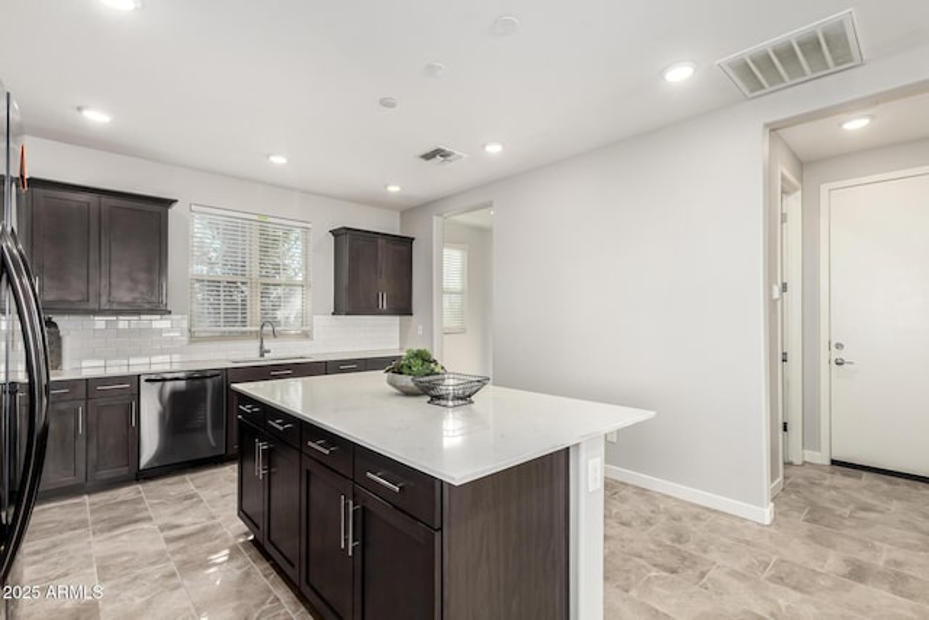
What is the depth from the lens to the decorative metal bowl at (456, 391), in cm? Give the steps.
Opposite edges: (414, 381), (489, 381)
Real size across the line of sight: about 36.5 cm
Size in the image = 489 - 414 = 75 px
Focal length: about 460 px
Distance = focal length * real size / size in the image = 460 * 36.5 / 75 = 223.9 cm
